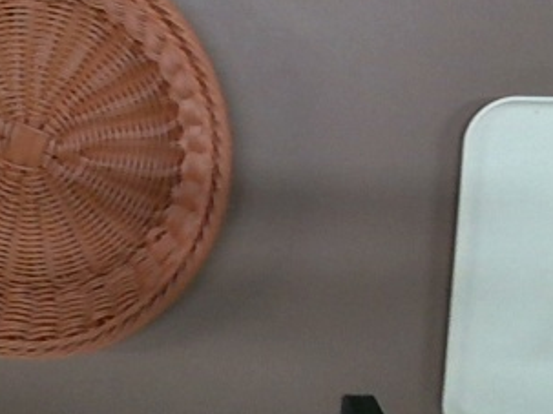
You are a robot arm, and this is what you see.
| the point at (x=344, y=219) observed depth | 53.6 cm |
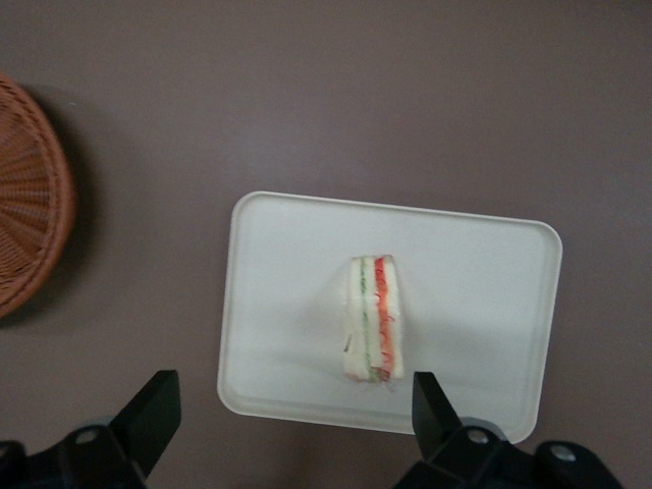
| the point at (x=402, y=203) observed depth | 45.9 cm |
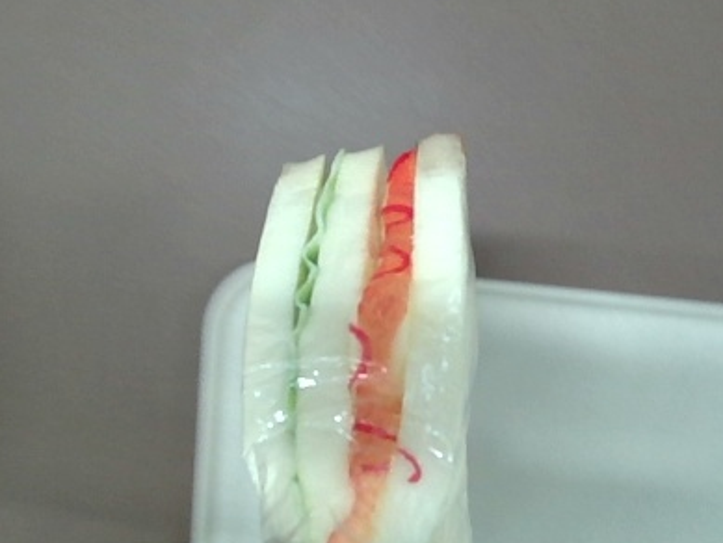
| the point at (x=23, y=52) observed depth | 32.6 cm |
